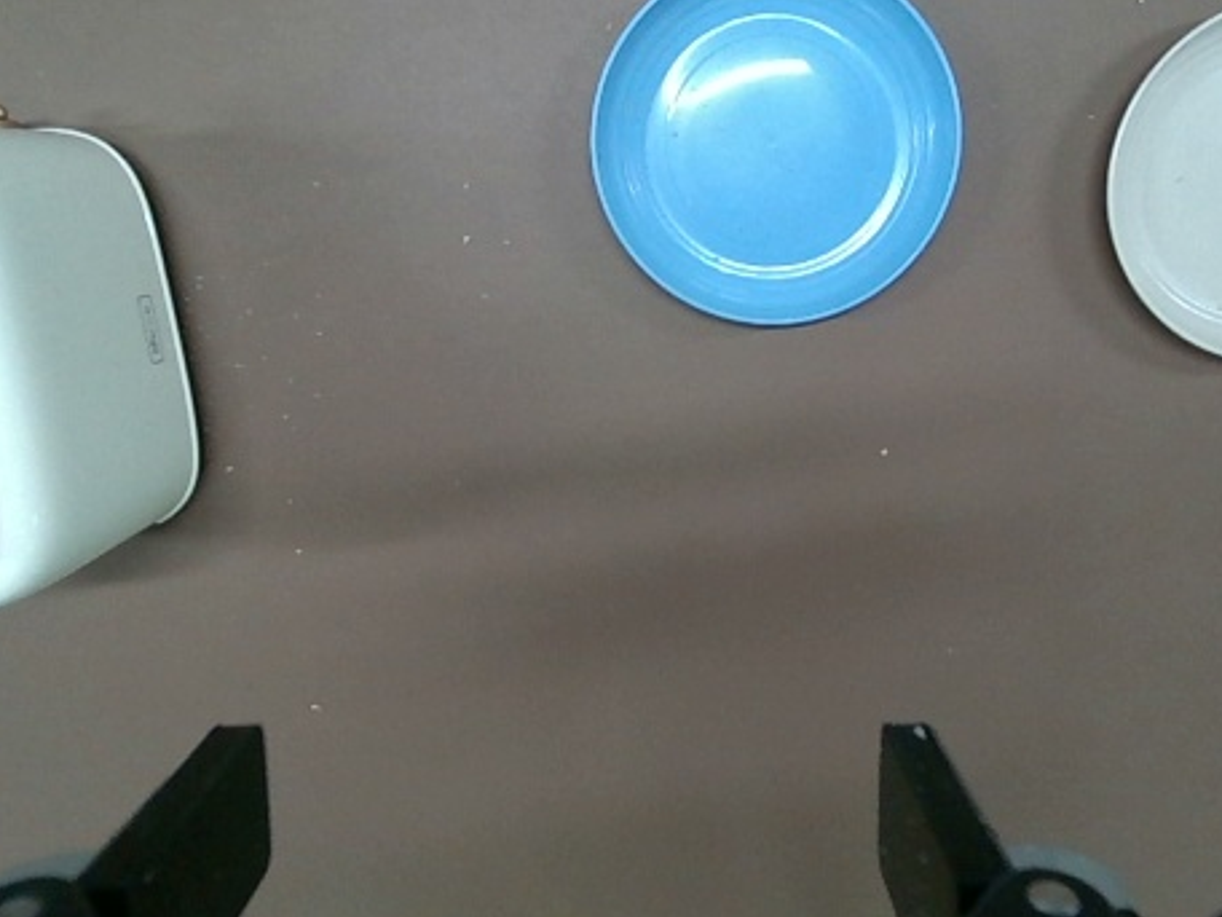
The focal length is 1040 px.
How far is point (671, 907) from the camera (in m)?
0.654
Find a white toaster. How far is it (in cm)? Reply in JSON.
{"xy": [20, 226], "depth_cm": 46.7}
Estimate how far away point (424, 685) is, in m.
0.635
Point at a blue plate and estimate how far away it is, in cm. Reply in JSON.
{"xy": [775, 111], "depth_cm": 57.1}
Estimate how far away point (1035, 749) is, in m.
0.631
